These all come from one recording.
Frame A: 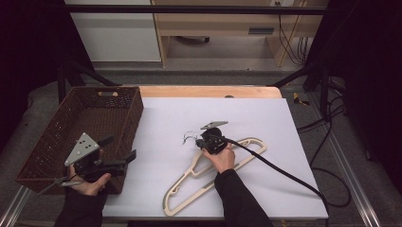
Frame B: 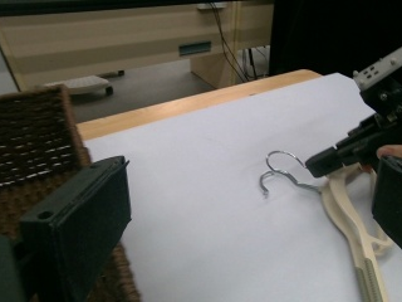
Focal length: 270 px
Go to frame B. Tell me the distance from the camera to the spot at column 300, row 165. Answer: 39 cm
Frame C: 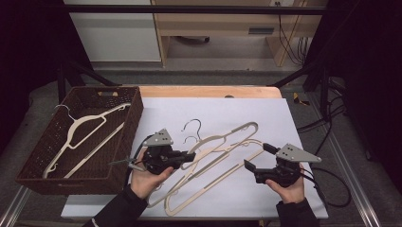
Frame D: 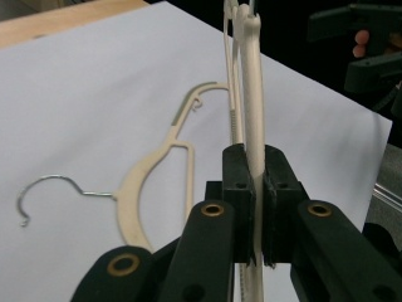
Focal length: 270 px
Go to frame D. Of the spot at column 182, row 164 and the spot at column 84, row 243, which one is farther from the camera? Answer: the spot at column 182, row 164
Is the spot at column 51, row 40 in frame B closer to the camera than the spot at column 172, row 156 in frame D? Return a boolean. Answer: false
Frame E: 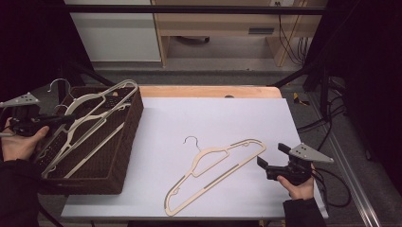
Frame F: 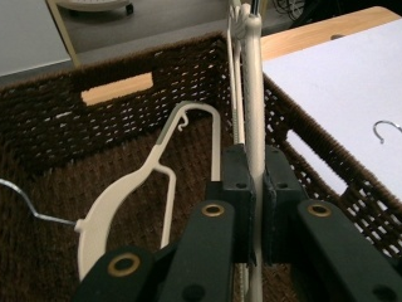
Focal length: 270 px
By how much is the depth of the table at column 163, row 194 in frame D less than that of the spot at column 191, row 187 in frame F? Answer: 5 cm
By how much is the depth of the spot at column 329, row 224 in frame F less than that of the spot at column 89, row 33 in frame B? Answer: 126 cm
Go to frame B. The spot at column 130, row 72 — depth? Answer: 225 cm
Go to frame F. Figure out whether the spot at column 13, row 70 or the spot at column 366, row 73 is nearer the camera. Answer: the spot at column 366, row 73
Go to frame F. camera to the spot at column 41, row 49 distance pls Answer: 126 cm
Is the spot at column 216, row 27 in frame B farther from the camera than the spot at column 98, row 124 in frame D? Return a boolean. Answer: true
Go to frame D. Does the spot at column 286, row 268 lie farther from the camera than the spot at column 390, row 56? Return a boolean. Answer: true
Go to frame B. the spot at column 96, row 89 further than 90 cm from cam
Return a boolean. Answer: true
